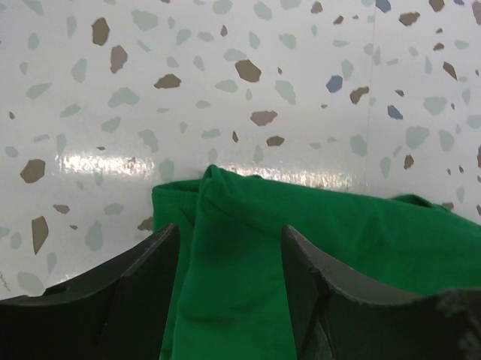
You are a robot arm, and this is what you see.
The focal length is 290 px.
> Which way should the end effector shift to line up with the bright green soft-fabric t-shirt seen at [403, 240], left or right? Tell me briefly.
Right.
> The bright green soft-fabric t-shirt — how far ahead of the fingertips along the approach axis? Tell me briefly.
Close to 0.024 m.
